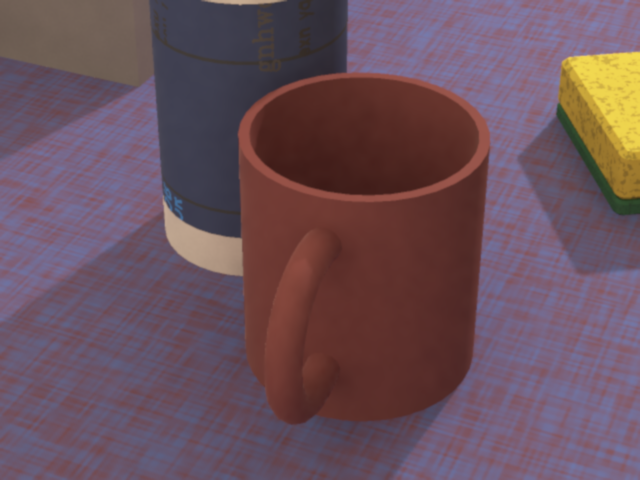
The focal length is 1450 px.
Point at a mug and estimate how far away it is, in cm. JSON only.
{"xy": [363, 246], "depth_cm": 38.0}
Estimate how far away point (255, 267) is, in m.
0.405
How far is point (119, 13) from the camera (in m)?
0.560
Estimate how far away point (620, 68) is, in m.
0.536
